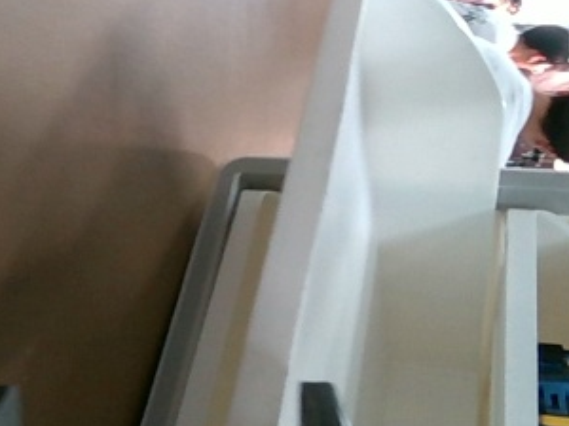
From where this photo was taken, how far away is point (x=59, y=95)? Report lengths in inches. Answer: 9.1 inches
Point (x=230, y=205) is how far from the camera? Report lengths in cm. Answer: 37.9 centimetres
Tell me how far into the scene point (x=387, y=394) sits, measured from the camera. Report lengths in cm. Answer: 37.4 centimetres
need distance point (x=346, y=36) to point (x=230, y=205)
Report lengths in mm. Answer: 161 millimetres
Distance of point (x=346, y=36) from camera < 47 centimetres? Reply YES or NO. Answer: YES
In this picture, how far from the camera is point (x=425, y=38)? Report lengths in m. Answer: 0.287 metres
